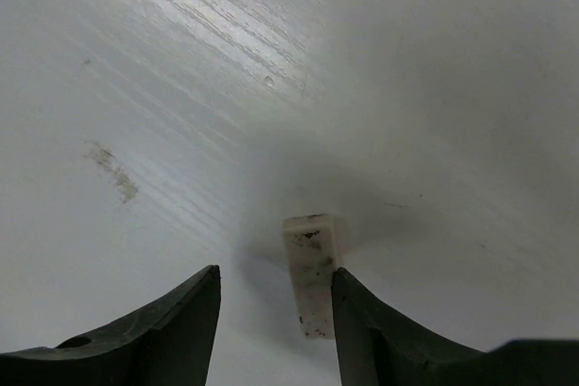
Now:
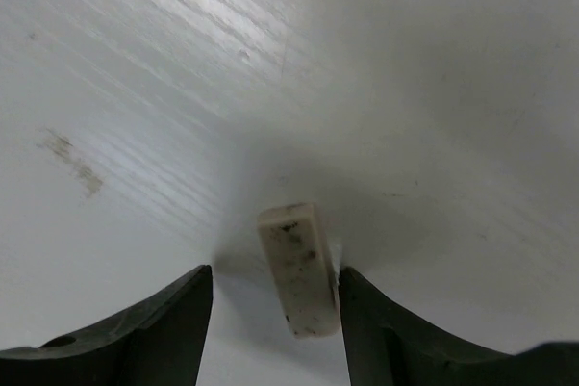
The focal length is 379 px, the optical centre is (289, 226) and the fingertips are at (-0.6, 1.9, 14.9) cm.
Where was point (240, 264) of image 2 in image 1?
[259, 266]
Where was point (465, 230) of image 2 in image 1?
[466, 239]
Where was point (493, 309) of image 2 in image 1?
[493, 314]
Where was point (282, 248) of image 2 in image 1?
[302, 253]
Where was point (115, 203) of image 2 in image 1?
[148, 208]
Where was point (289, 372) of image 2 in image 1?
[301, 371]
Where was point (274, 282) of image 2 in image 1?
[292, 284]
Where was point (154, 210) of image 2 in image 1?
[181, 215]
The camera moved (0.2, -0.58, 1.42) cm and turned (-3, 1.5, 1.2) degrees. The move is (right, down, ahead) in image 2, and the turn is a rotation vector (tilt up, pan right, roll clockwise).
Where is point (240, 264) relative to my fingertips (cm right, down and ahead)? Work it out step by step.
Match in image 1: (259, 266)
Lens distortion: small
Corrected for the turn = (259, 266) rotated by (3, -1.5, -1.2) degrees = (250, 247)
Shift in y = 247 - 264 = -17 px
Pixels from centre = 247 - 226 = 21 px
Depth = (focal length × move down - pixels from centre × move ahead) / shift = (379 × (-0.58) - 21 × 1.42) / (-17) = (-219.82 - 29.82) / (-17) = -249.64 / (-17) = 14.7 cm
Right of the camera = (x - centre x) × depth / focal length = (240 - 289) × 14.7 / 379 = -1.9 cm
Down from the camera = (y - centre y) × depth / focal length = (264 - 226) × 14.7 / 379 = 1.5 cm
From the fingertips = (right, down, depth) - fingertips = (-1.9, 1.5, 14.7) - (-0.6, 1.9, 14.9) = (-1.3, -0.4, -0.2) cm
Between the fingers? yes
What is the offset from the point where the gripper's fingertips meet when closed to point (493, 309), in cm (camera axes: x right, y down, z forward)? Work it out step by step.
Match in image 1: (493, 314)
Lens distortion: small
Corrected for the turn = (493, 314) rotated by (3, -1.5, -1.2) degrees = (480, 288)
Shift in y = 288 - 309 = -21 px
Pixels from centre = 288 - 226 = 62 px
Depth = (focal length × move down - pixels from centre × move ahead) / shift = (379 × (-0.58) - 62 × 1.42) / (-21) = (-219.82 - 88.04) / (-21) = -307.86 / (-21) = 14.7 cm
Right of the camera = (x - centre x) × depth / focal length = (493 - 289) × 14.7 / 379 = 7.9 cm
Down from the camera = (y - centre y) × depth / focal length = (309 - 226) × 14.7 / 379 = 3.2 cm
From the fingertips = (right, down, depth) - fingertips = (7.9, 3.2, 14.7) - (-0.6, 1.9, 14.9) = (8.5, 1.3, -0.2) cm
Between the fingers? no
